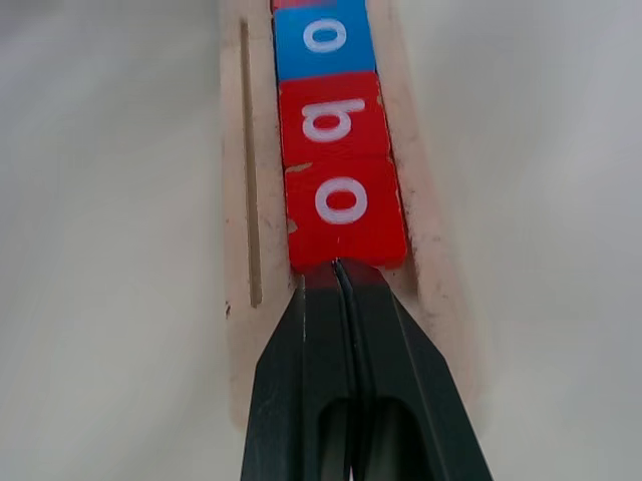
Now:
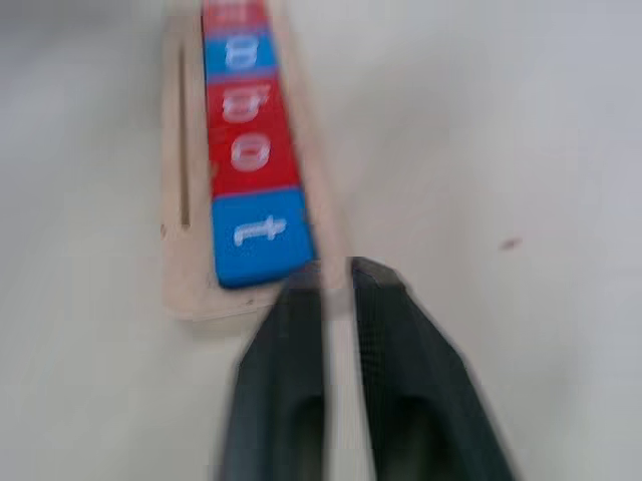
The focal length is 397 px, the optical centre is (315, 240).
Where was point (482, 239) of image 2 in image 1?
[611, 298]
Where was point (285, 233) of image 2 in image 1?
moved
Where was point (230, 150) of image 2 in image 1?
moved
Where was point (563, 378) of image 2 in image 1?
out of view
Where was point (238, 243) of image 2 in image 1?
moved
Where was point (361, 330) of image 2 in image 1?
on the gripper
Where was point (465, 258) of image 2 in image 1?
[589, 324]
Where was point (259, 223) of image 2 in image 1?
moved
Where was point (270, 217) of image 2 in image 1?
moved
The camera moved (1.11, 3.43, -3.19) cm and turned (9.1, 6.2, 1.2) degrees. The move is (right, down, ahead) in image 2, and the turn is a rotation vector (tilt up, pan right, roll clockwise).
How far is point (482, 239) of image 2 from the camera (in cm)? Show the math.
In image 1: (611, 298)
Lens distortion: small
Corrected for the turn = (611, 298) rotated by (-9.1, -6.2, -1.2) degrees = (559, 352)
Shift in y = 352 − 239 = 113 px
Pixels from centre = 352 − 240 = 112 px
Depth = (focal length × move down − pixels from centre × move ahead) ÷ shift = (397 × 3.43 − 112 × (-3.19)) ÷ 113 = (1361.71 − (-357.28)) ÷ 113 = 1718.99 ÷ 113 = 15.2 cm
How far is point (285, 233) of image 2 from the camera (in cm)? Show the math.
In image 1: it moved, so can't triangulate
Depth by eye ≈ 12.8 cm
